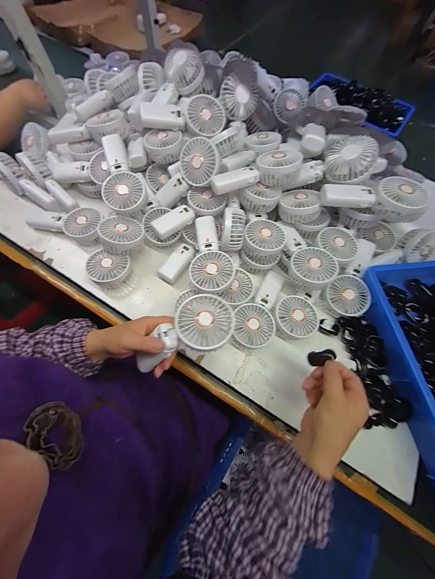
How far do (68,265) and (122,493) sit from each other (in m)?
0.433

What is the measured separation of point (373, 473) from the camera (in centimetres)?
34.5

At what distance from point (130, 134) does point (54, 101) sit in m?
0.349

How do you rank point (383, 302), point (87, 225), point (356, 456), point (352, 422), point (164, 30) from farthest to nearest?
1. point (164, 30)
2. point (87, 225)
3. point (383, 302)
4. point (356, 456)
5. point (352, 422)

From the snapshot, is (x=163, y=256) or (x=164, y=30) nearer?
(x=163, y=256)

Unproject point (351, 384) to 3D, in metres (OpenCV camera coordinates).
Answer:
(0.193, 0.137, 0.296)

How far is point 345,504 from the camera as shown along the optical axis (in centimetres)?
63.7

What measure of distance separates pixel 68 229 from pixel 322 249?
21.64 inches

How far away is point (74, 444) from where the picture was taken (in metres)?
0.245

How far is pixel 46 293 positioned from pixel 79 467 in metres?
1.062

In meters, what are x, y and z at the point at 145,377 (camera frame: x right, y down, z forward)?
(-0.165, 0.202, 0.469)

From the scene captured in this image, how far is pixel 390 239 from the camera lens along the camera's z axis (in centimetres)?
49.6

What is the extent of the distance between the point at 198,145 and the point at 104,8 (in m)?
1.697

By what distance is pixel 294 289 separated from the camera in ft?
1.508

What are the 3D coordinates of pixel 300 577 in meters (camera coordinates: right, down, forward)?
(0.270, 0.942, 0.670)

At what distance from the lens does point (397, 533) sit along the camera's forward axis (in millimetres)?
950

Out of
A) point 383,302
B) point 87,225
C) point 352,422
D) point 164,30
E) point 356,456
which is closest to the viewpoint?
point 352,422

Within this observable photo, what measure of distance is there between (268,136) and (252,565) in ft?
2.440

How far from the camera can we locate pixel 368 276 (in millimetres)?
429

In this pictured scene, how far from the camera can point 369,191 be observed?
1.277ft

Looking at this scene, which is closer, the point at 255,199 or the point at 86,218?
the point at 255,199

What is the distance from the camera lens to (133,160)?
1.528 ft

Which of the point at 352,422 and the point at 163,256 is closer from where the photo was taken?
the point at 352,422
